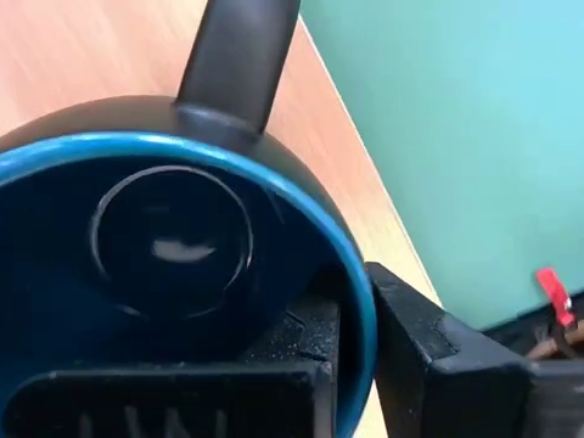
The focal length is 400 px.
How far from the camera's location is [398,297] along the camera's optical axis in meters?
0.080

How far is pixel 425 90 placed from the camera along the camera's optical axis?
27.6 centimetres

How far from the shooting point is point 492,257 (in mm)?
315

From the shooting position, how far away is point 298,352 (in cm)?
6.1

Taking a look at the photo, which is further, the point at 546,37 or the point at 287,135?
the point at 546,37

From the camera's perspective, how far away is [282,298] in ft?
0.431

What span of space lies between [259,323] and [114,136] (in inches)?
3.44

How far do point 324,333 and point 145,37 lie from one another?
12.0 centimetres

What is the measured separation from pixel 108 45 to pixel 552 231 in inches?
12.93

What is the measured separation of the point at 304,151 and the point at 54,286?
0.093m

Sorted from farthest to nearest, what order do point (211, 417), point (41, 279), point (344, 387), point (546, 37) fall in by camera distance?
point (546, 37)
point (41, 279)
point (344, 387)
point (211, 417)

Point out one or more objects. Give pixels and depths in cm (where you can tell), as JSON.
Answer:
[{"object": "dark blue mug", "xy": [144, 280], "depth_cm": 14.4}, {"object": "handle", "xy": [240, 49]}]

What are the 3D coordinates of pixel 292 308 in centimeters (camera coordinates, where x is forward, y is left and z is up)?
(7.7, 0.0, -1.7)

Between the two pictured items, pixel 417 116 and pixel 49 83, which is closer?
pixel 49 83

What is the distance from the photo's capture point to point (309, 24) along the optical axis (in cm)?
26.7

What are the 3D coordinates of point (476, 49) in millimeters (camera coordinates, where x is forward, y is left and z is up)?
(265, -129, 119)

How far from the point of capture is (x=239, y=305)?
0.475 ft

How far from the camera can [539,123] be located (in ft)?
0.913
